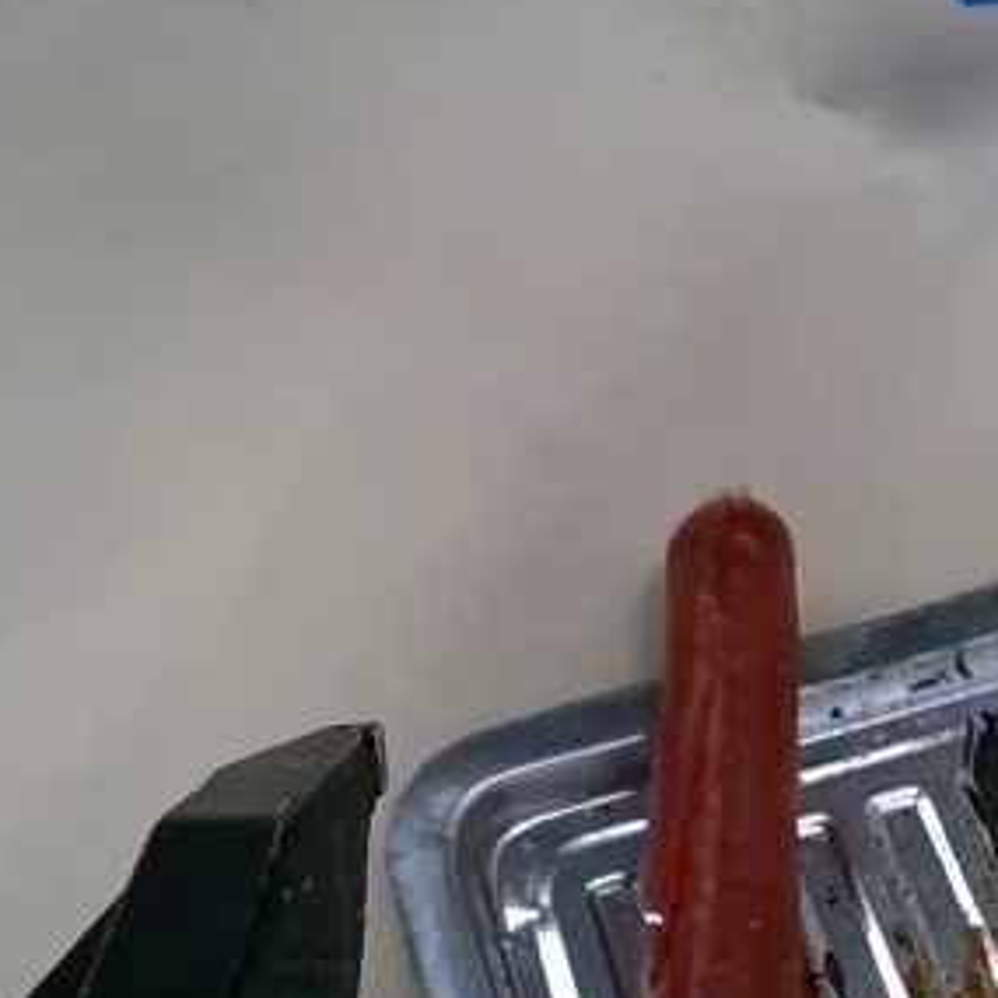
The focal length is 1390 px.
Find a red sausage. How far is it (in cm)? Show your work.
Location: (726, 758)
Endpoints: (656, 905), (796, 905)
Apparent size = 796 − 656 = 140 px
Actual size ≈ 1.5 cm
Depth = focal length × actual size / apparent size = 1390 × 1.5 / 140 = 14.9 cm
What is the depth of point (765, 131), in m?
0.239
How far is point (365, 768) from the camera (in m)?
0.101
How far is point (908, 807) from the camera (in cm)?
16.7
